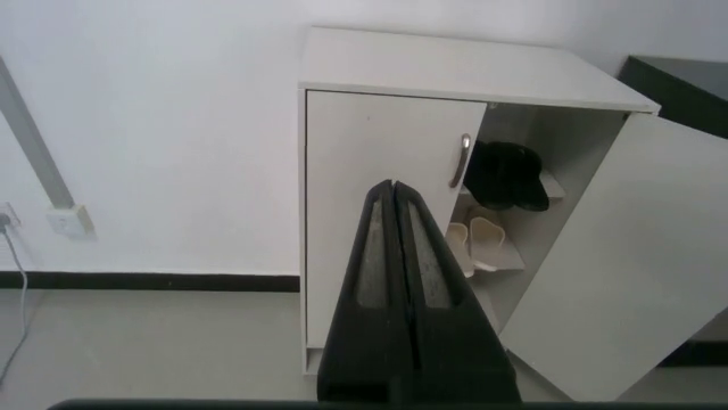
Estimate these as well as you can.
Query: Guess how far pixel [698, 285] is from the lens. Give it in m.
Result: Looks like 0.435 m.
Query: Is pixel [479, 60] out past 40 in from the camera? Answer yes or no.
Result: no
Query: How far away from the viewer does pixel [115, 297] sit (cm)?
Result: Roughly 78.8 cm from the viewpoint.
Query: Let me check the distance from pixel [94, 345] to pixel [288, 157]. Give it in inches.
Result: approx 21.0 in
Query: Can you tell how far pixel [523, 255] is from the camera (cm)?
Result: Maybe 64.2 cm.
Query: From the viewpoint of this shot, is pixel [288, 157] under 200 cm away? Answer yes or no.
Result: yes
